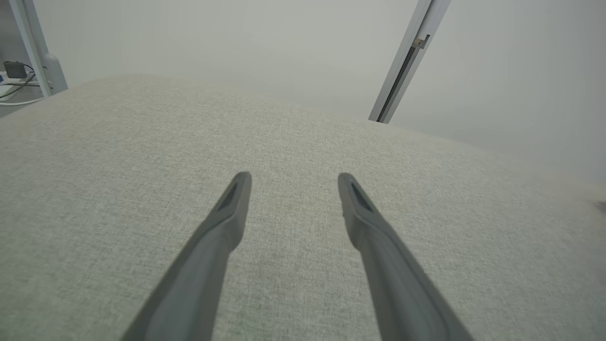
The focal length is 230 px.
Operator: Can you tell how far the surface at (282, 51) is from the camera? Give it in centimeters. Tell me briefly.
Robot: It's roughly 62.4 cm from the lens.
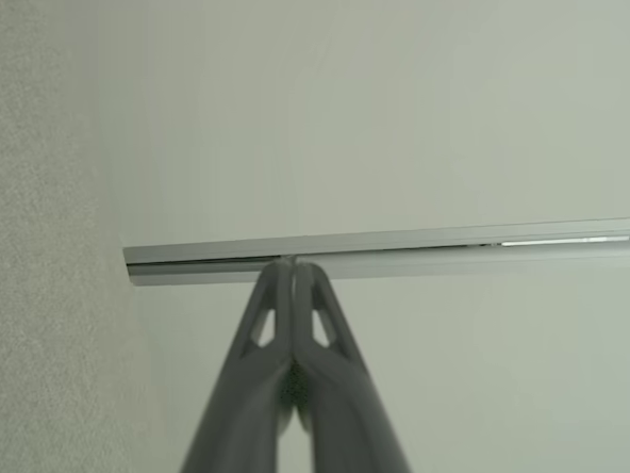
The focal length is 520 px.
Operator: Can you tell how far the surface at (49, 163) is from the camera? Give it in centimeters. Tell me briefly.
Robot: It's roughly 31.1 cm from the lens.
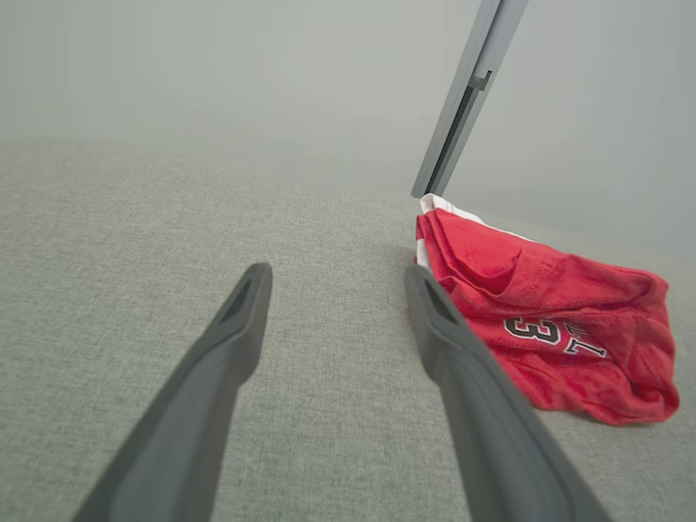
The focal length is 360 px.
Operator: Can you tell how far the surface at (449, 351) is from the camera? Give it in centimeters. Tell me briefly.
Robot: It's roughly 7.4 cm from the lens.
